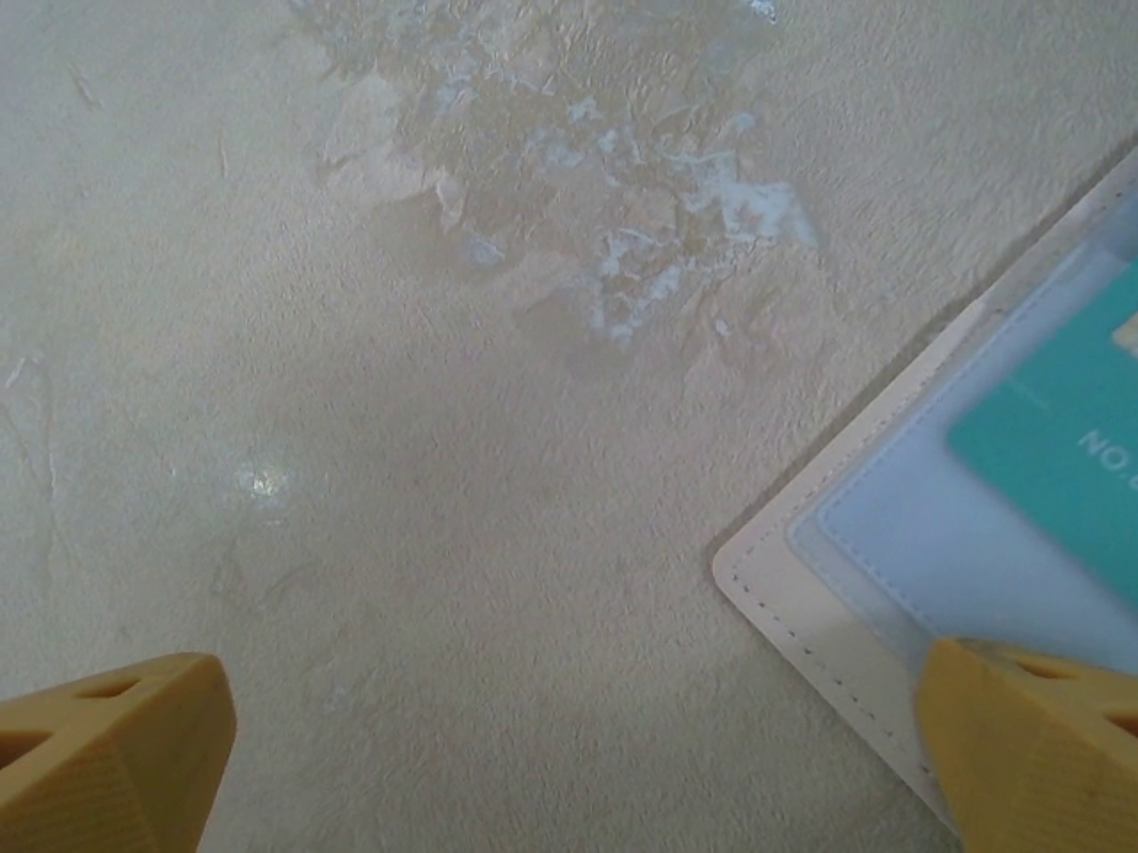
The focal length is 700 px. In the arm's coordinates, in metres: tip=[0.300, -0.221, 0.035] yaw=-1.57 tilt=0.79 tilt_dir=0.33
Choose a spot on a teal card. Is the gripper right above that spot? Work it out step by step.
Teal card: pixel (1067, 445)
Going straight down, the gripper lands at: (605, 666)
Gap right in the image ~ 0.068 m
Gap up in the image ~ 0.031 m
Image right, in the arm's axes = (cos(yaw), sin(yaw)) = (cos(-1.57), sin(-1.57)) = (0.001, -1.000)
Image up, in the arm's axes = (-sin(yaw), cos(yaw)) = (1.000, 0.001)
Move = gap right * image right + gap up * image up = 0.068 * (0.001, -1.000) + 0.031 * (1.000, 0.001) = (0.031, -0.068) m
New position = tip + move = (0.300, -0.221) + (0.031, -0.068) = (0.331, -0.289) m
Distance to move = sqrt(0.031**2 + (-0.068)**2) = 0.075 m
Lined up (within 0.02 m)? 0.075 >= 0.02, so no
